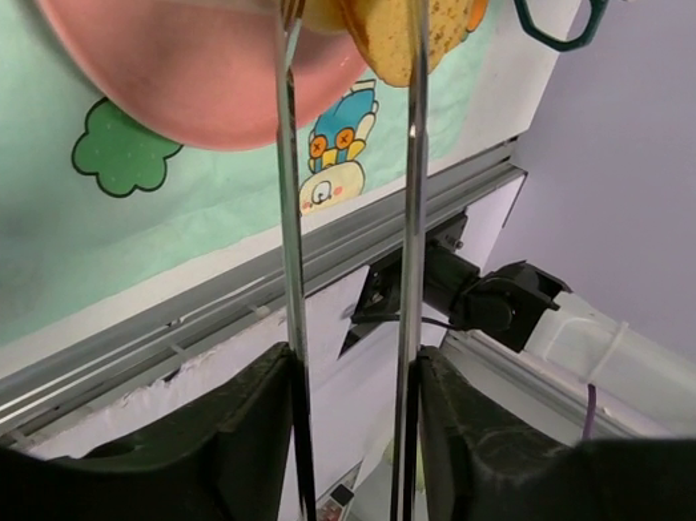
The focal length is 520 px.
[request] The pale green cartoon placemat at (81, 205) sits toward which compass direction, west or east, if this photo was taken with the camera level and looking north?
[reply] west
[request] Rotating the image by a full turn, which half holds the pale green cartoon placemat at (81, 205), right or left?
[reply] left
